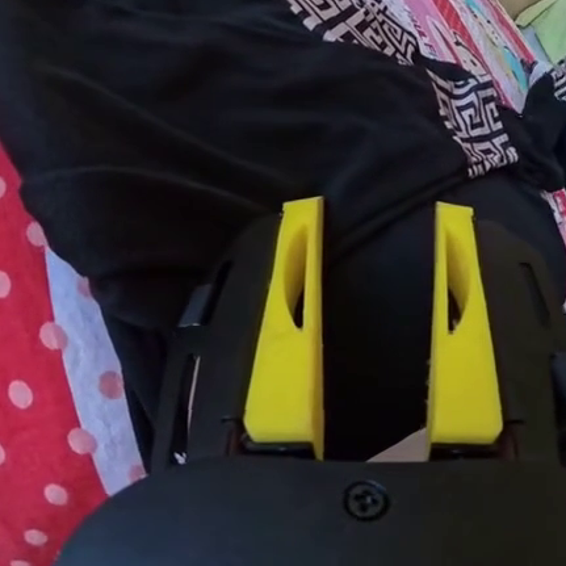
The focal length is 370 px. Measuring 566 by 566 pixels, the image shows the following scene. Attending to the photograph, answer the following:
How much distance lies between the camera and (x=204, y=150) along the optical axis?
139 mm

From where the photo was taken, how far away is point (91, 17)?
126 mm

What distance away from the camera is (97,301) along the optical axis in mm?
109

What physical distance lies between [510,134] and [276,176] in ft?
0.942

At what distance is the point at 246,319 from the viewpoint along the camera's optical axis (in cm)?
8.9

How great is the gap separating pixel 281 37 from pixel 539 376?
8.27 inches

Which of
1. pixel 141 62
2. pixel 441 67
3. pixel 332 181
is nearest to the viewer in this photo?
pixel 141 62

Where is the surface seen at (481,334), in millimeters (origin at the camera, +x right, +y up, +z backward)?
(43, -13, -74)

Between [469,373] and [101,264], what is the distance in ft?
0.326

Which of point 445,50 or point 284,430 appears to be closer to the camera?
point 284,430

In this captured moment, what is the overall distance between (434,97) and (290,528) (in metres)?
0.308

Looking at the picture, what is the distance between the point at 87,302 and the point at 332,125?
0.471ft

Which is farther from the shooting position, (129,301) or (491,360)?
(129,301)

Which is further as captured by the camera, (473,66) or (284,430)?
(473,66)

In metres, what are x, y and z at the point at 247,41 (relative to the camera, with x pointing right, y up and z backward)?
(-0.025, 0.124, -0.170)

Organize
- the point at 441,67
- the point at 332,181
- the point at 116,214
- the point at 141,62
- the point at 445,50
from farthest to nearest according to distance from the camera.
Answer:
1. the point at 445,50
2. the point at 441,67
3. the point at 332,181
4. the point at 141,62
5. the point at 116,214

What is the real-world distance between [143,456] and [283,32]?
8.59 inches

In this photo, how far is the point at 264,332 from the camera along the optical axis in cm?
8.6

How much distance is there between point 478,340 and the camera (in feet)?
0.241

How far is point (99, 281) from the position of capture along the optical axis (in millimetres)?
107

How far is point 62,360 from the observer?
103mm

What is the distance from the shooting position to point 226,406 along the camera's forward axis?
2.96 inches

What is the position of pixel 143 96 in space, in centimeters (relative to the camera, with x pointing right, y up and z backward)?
(-5.8, 6.9, -13.1)
